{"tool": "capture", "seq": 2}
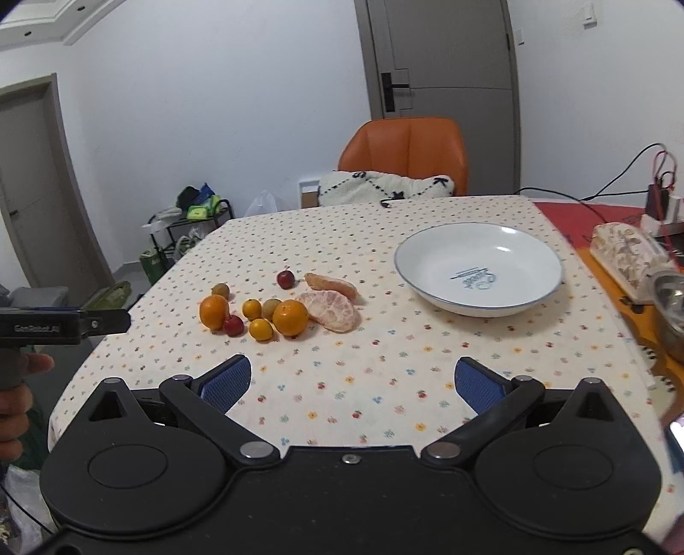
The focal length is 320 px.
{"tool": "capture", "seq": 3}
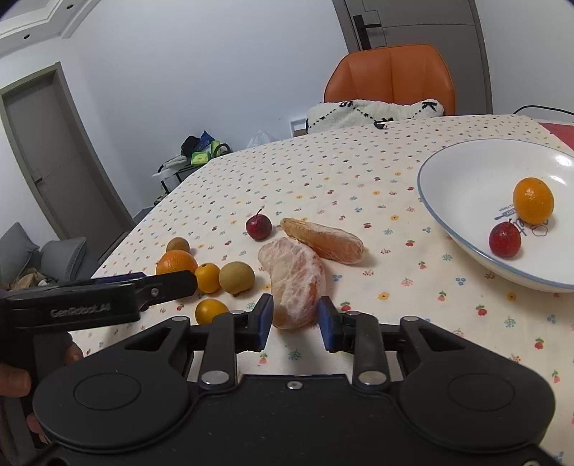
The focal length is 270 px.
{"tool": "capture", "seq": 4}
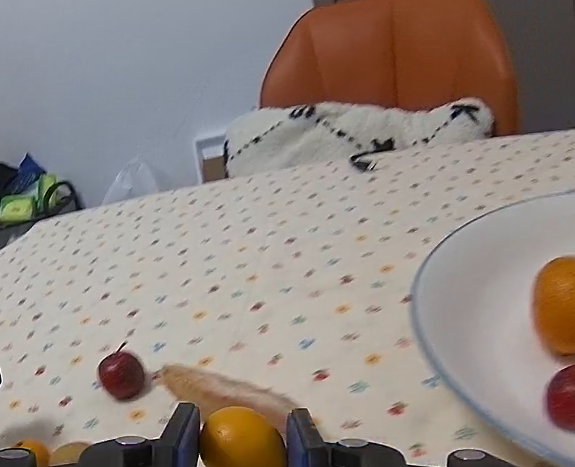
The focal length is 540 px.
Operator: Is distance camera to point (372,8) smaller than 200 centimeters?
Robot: yes
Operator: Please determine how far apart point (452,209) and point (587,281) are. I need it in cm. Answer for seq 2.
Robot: About 32.5 centimeters.
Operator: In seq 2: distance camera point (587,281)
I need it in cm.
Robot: Its depth is about 33.2 centimeters.
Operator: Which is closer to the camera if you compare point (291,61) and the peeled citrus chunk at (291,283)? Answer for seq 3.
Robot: It looks like the peeled citrus chunk at (291,283) is nearer.
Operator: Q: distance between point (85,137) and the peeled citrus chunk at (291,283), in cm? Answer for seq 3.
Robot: About 282.9 centimeters apart.
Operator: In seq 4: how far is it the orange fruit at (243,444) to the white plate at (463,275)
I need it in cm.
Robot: Around 16.6 centimeters, point to point.
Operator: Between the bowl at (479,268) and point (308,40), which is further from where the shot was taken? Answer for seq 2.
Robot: I think point (308,40).
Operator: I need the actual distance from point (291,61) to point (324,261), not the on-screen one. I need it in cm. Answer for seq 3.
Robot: Estimated: 167.0 centimeters.
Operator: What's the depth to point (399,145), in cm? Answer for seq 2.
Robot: About 106.7 centimeters.
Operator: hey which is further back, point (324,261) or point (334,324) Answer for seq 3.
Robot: Probably point (324,261).
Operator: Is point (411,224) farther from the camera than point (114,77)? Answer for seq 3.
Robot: no
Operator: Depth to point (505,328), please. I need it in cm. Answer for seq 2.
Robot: Around 30.3 centimeters.
